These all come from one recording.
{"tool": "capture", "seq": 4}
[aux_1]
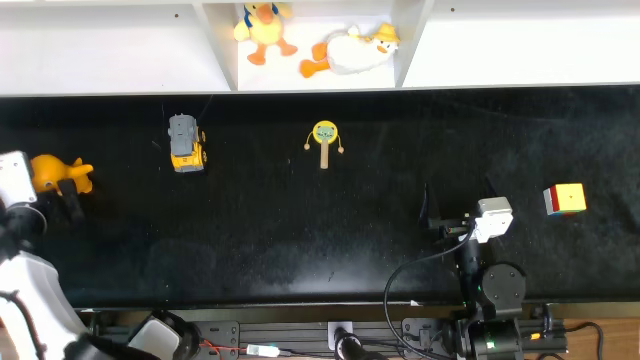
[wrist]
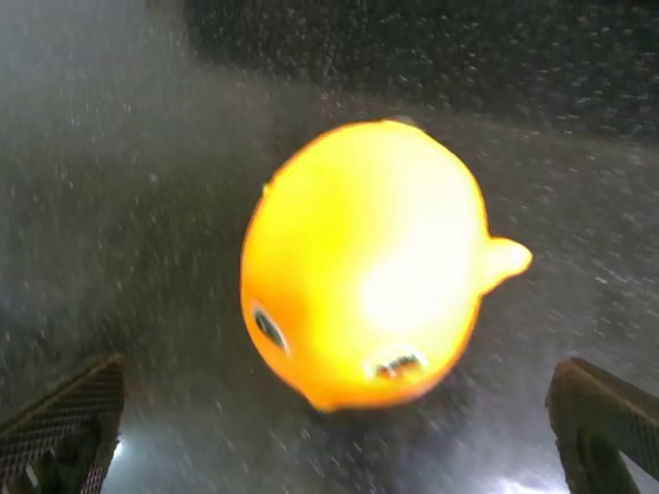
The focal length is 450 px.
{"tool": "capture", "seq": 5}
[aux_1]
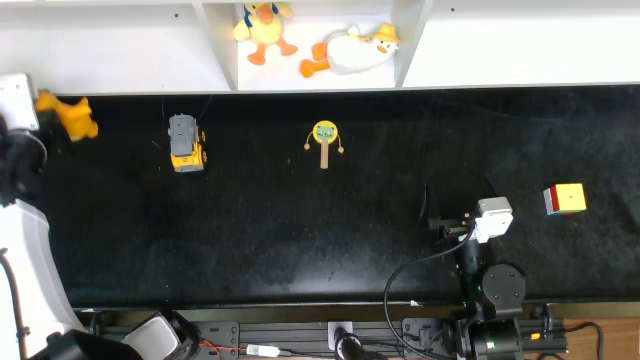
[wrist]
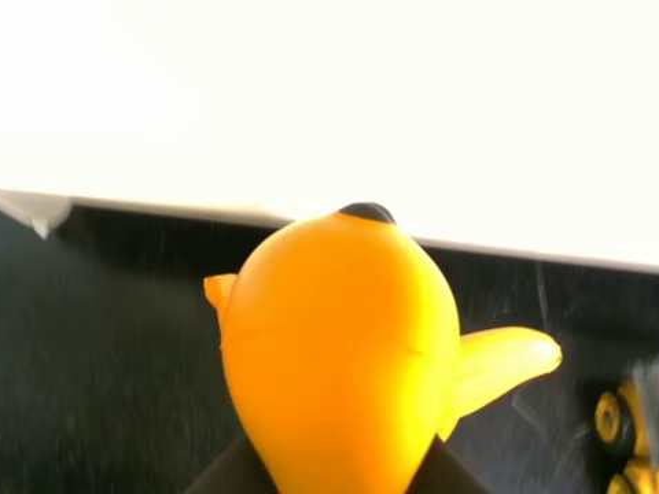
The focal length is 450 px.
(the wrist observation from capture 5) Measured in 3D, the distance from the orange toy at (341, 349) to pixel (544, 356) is 8.6 cm.
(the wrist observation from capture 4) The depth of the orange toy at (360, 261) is 9.6 cm.
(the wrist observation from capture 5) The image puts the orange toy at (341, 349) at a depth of 6.7 cm.
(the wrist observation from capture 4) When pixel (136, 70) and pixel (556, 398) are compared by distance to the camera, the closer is pixel (556, 398).
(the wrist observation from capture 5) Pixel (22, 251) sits 36.2 cm from the camera.
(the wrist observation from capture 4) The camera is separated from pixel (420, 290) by 9.9 cm.
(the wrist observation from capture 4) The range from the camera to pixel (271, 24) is 28.7 cm.
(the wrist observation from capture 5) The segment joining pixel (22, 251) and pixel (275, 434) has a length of 38.9 cm.
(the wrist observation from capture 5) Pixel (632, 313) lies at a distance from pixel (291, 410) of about 31.3 cm.
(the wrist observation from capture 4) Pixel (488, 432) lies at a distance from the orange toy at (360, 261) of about 14.9 cm.
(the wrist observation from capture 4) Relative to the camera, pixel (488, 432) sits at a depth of 20.3 cm.
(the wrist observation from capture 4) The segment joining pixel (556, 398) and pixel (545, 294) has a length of 13.6 cm.
